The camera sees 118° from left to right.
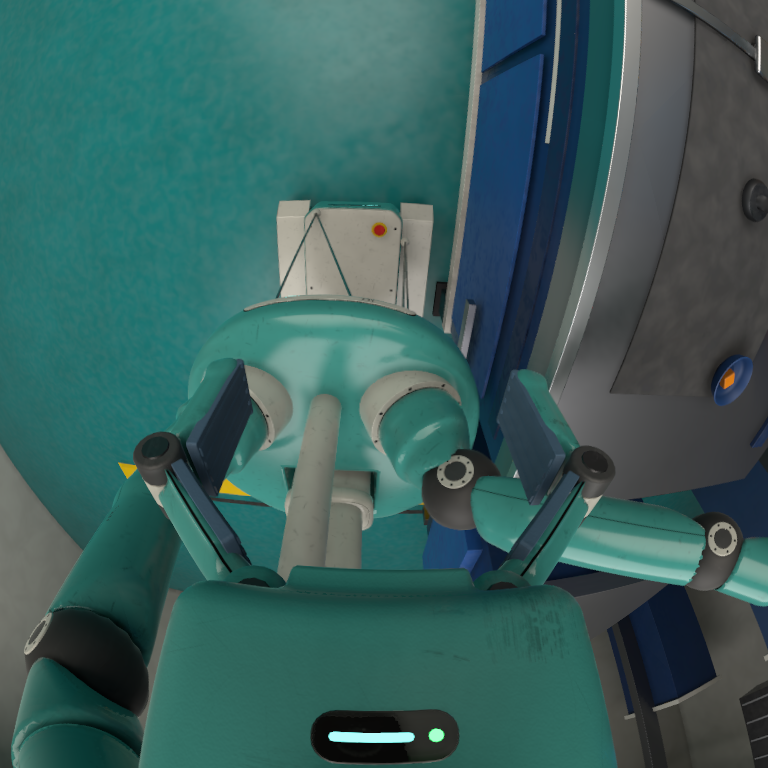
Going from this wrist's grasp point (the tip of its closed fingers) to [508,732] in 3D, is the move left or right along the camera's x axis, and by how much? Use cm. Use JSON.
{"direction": "right", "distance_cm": 1.9}

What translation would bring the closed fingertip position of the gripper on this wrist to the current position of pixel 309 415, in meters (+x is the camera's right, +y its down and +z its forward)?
(-0.110, 0.046, 0.419)

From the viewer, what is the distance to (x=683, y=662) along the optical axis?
1640mm

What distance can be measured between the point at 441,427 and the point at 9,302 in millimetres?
2382

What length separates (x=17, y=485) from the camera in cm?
216.1

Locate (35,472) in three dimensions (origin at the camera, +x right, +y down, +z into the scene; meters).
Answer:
(-3.046, 0.774, 2.174)

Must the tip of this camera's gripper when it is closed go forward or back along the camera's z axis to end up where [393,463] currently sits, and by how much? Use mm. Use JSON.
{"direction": "forward", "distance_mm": 379}

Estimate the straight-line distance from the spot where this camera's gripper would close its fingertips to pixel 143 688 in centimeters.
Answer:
25.3

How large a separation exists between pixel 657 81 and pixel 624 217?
0.193m

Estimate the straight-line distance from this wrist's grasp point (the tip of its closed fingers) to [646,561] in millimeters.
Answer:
373

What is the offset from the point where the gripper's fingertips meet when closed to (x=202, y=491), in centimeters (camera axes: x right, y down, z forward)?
(-4.1, 2.4, -5.7)

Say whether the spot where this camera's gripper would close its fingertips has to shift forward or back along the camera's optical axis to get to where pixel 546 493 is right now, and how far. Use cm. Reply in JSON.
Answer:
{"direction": "back", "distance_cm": 2.5}

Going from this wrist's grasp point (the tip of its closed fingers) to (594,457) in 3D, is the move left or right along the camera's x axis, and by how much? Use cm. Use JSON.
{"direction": "right", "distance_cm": 6.3}

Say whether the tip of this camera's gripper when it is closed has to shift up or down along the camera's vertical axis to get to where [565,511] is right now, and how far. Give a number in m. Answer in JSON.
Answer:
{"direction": "down", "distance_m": 0.029}

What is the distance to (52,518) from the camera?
2.592 m

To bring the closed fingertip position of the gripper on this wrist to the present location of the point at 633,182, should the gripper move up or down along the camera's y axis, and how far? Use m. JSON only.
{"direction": "up", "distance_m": 0.248}

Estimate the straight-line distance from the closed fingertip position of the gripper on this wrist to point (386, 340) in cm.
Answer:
40.5

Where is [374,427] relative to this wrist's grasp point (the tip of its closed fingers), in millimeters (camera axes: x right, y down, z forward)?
(-12, 63, 417)

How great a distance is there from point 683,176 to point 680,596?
11.628 feet

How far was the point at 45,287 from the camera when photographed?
128.1 cm
